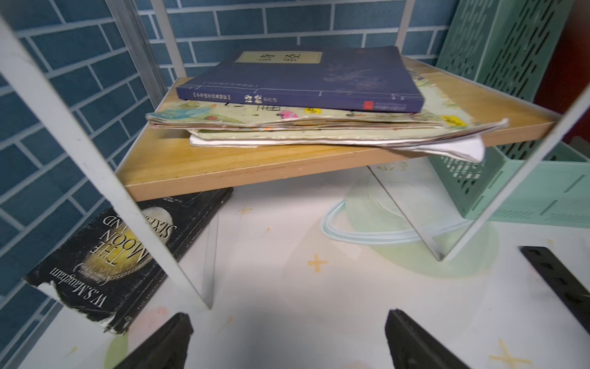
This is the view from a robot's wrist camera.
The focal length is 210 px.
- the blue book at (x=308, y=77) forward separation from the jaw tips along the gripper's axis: 5.2 inches.
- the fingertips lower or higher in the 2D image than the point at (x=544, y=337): Higher.
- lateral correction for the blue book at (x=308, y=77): Right.
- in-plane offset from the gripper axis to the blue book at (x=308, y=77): Right by 0.7 inches, up by 3.7 inches.
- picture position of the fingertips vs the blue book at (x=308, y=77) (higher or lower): Lower.
